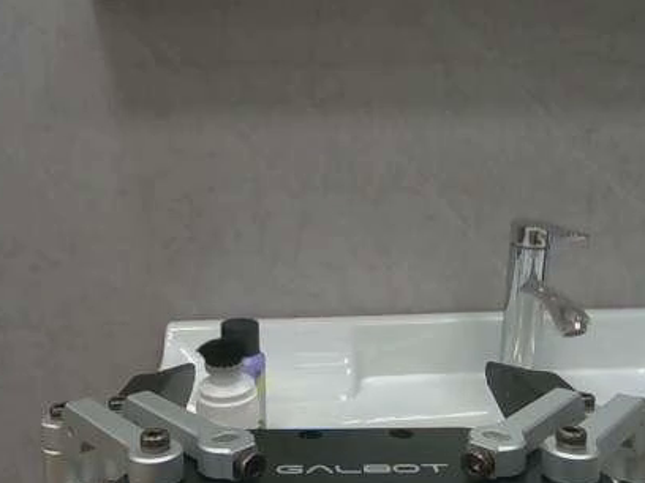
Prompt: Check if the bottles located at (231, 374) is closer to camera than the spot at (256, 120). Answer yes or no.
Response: yes

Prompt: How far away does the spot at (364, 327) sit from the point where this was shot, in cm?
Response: approx. 69.8 cm

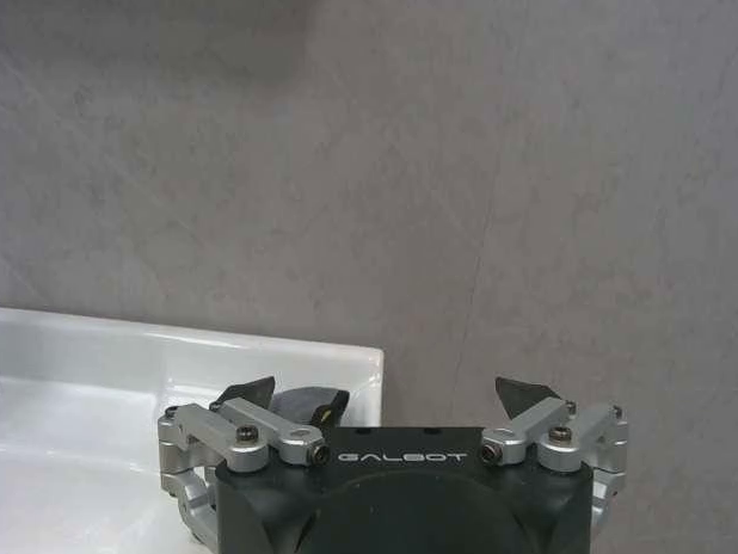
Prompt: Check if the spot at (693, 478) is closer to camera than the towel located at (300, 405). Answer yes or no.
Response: no

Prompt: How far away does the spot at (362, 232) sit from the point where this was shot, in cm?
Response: approx. 44.5 cm

